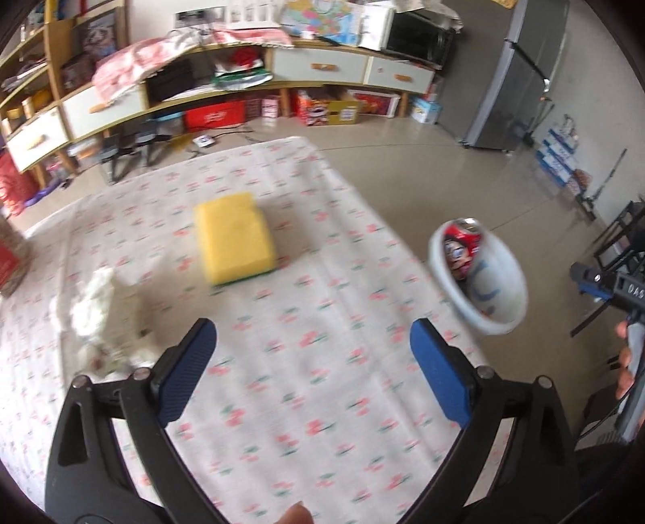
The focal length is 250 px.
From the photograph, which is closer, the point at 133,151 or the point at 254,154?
the point at 254,154

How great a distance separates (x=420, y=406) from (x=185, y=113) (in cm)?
119.4

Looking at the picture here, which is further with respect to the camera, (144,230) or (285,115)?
(285,115)

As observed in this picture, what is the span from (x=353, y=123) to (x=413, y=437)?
49.74 inches

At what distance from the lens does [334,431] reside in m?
0.154

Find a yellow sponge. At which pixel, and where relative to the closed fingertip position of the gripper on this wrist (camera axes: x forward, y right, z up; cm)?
(234,238), offset (8.0, -6.8, 4.8)

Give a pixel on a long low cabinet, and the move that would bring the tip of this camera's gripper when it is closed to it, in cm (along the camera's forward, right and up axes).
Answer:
[315,67], offset (74.1, 1.2, 85.8)

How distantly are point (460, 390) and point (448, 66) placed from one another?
176.1 cm

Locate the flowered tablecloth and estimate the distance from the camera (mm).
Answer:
(302, 403), 165 mm

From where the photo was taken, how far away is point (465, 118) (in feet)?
3.740

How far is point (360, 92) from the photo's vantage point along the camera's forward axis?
1.102 meters

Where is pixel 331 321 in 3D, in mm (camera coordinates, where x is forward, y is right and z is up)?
(208, 17, -58)

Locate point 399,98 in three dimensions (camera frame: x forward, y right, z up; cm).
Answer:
(118.6, 51.2, 90.9)

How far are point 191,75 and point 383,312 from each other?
1.116 m

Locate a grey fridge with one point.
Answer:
(512, 93)

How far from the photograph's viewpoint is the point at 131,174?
0.754 meters

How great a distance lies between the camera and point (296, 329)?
0.201 metres

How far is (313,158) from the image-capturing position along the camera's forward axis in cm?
35.4

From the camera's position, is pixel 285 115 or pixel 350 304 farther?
pixel 285 115

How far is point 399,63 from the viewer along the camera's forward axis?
94.7cm

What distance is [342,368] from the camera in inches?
7.28
